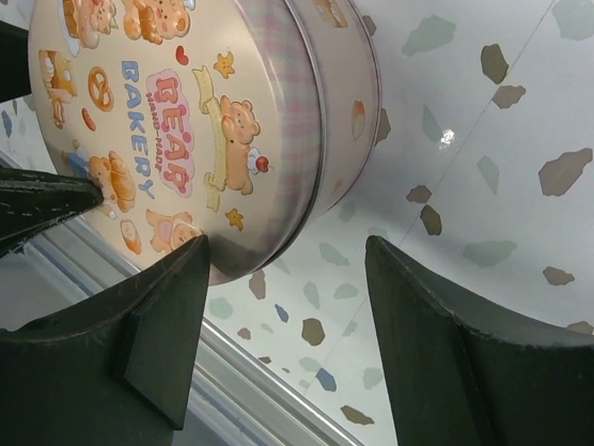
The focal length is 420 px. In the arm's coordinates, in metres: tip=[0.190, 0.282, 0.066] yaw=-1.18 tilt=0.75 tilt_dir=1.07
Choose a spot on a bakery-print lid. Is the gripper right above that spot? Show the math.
Bakery-print lid: pixel (157, 104)
Spot straight below the gripper: (286, 246)
Offset right in the image ~ -0.039 m
Offset up in the image ~ 0.049 m
Image right, in the arm's axes = (cos(yaw), sin(yaw)) = (cos(-1.18), sin(-1.18)) = (0.381, -0.925)
Image up, in the arm's axes = (-sin(yaw), cos(yaw)) = (0.925, 0.381)
Move = offset right * image right + offset up * image up = -0.039 * (0.381, -0.925) + 0.049 * (0.925, 0.381) = (0.030, 0.055) m
Target = tip + move = (0.190, 0.282) + (0.030, 0.055) = (0.220, 0.337) m
Length of the move = sqrt(0.030**2 + 0.055**2) = 0.063 m
Lined up (within 0.02 m)? 0.063 >= 0.02, so no
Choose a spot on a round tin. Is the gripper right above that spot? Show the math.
Round tin: pixel (209, 92)
Spot straight below the gripper: (286, 246)
Offset right in the image ~ -0.017 m
Offset up in the image ~ 0.053 m
Image right, in the arm's axes = (cos(yaw), sin(yaw)) = (cos(-1.18), sin(-1.18)) = (0.381, -0.925)
Image up, in the arm's axes = (-sin(yaw), cos(yaw)) = (0.925, 0.381)
Move = offset right * image right + offset up * image up = -0.017 * (0.381, -0.925) + 0.053 * (0.925, 0.381) = (0.043, 0.036) m
Target = tip + move = (0.190, 0.282) + (0.043, 0.036) = (0.233, 0.318) m
Length of the move = sqrt(0.043**2 + 0.036**2) = 0.056 m
Lined up (within 0.02 m)? 0.056 >= 0.02, so no
